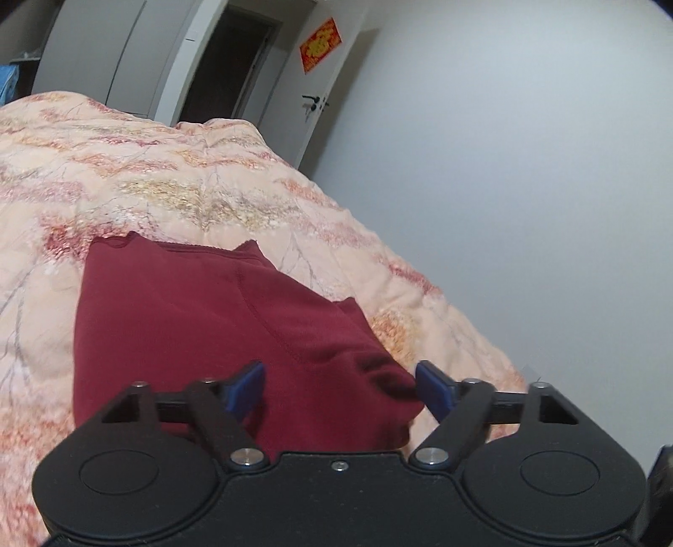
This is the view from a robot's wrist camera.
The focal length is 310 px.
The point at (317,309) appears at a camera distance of 28.3 centimetres.
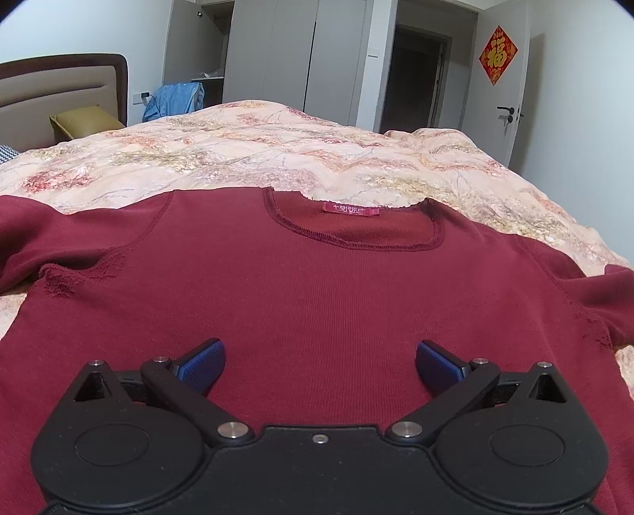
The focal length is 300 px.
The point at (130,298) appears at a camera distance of 14.1 centimetres.
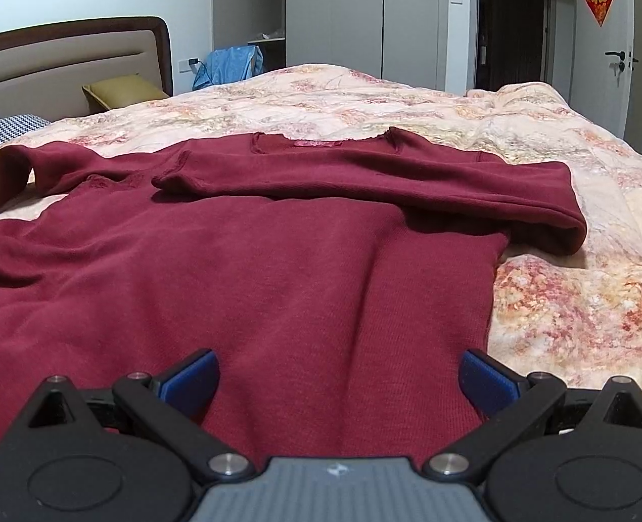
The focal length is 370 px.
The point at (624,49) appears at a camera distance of 129.0 centimetres.
